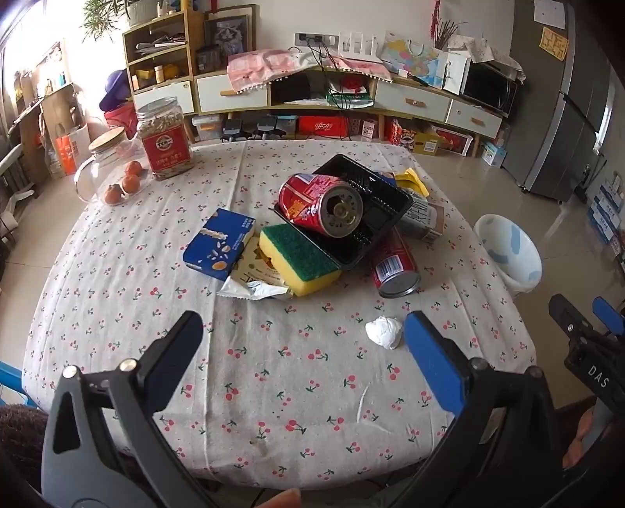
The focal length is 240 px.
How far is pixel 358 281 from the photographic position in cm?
27.6

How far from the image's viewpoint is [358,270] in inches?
11.26

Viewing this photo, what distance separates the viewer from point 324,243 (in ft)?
0.781

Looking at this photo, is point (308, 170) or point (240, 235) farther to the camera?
point (308, 170)

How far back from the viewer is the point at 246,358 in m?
0.211

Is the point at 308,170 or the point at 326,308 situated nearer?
the point at 326,308

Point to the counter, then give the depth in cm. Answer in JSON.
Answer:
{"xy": [156, 313], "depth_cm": 23.2}

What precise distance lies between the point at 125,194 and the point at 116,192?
0.022m

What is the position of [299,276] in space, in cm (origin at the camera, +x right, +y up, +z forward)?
(-0.3, -2.9, 23.3)

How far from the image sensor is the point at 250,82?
37.38 inches

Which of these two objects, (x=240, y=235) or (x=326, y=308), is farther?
(x=240, y=235)

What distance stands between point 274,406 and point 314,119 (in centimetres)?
131.3

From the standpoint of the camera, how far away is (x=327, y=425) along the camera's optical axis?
0.169 m

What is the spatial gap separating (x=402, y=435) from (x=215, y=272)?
0.258m

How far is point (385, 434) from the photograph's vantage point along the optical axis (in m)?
0.159

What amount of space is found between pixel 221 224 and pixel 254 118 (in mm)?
1088

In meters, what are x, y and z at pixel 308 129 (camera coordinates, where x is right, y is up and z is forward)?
(0.032, 0.650, 1.235)

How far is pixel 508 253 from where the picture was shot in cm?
41.0
